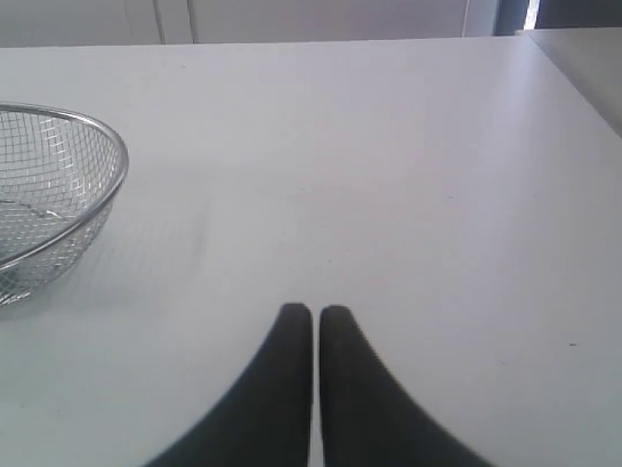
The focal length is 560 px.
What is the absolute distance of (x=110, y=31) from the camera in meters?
1.10

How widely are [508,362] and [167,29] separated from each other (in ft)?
3.34

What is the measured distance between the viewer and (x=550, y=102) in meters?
0.54

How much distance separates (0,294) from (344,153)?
0.28 m

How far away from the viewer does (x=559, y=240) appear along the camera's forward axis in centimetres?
38.3

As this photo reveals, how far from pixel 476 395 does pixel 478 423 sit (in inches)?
0.59

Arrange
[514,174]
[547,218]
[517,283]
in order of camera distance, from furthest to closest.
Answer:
[514,174], [547,218], [517,283]

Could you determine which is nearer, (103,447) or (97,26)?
(103,447)

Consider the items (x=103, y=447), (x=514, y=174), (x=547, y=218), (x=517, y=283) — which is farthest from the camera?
(x=514, y=174)

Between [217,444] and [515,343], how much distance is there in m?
0.28

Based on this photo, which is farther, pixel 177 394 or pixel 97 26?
pixel 97 26

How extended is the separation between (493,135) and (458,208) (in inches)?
4.65

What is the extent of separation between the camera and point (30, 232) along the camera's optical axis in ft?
1.33

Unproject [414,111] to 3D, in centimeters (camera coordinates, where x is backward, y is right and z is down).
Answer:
(-53.8, 10.0, -11.8)

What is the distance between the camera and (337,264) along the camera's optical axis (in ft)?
1.23

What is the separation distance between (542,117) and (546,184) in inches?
4.45

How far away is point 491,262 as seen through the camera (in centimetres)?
36.9

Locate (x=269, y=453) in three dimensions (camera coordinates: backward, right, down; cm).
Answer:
(-6.9, -0.5, 2.6)

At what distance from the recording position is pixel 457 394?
29.4 centimetres

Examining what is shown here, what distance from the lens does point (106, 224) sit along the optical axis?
41.6 cm

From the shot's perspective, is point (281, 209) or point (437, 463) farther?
point (281, 209)

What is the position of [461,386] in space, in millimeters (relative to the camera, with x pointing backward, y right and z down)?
(-297, 78, 79)

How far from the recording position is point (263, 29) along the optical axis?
1127 mm
